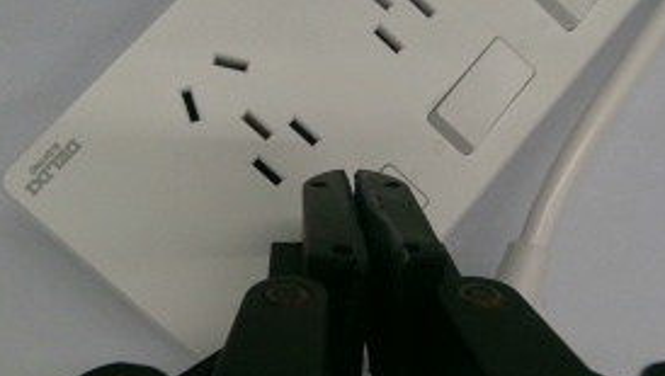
1. Which object lies further away from the lens, the spot at <120, 8> or the spot at <144, 35>?
spot at <120, 8>
2. distance camera the spot at <91, 302>
Measure in m. Leave out the unit.
0.135
3. Depth estimate for the spot at <513, 369>, please. Measure in m. Leave out the unit.
0.061
4. What distance separates the spot at <192, 270> from the camera? Measure in m. Leave out the unit.
0.117
